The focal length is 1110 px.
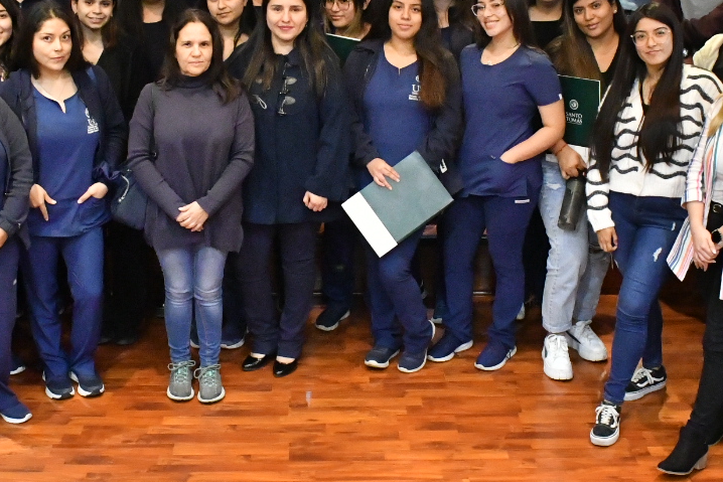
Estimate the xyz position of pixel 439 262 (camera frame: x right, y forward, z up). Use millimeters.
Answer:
(341, 4864, -89)

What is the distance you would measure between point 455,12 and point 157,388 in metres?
1.87

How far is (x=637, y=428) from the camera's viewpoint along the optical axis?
160 inches

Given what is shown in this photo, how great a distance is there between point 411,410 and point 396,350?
0.44 metres

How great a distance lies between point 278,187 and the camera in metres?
4.18

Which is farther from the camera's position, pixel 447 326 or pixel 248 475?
pixel 447 326

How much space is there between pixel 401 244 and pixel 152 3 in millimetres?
1350

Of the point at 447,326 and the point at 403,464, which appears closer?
the point at 403,464

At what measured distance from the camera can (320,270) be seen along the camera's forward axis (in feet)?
16.4

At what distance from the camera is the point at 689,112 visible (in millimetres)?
3735

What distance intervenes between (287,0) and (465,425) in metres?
1.68

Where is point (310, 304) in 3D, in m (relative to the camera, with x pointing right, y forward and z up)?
(-0.21, 4.61, -0.26)

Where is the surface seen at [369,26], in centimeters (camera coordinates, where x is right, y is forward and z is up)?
(3, 427, 84)

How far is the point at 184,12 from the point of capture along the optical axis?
12.7 feet

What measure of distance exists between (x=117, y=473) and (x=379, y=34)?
1864 mm

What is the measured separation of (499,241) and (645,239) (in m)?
0.64

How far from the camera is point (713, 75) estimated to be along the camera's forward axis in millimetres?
3765

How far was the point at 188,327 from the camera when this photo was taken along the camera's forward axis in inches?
165

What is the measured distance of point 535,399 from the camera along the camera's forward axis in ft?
13.9

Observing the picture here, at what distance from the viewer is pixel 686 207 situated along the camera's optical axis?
11.9 ft
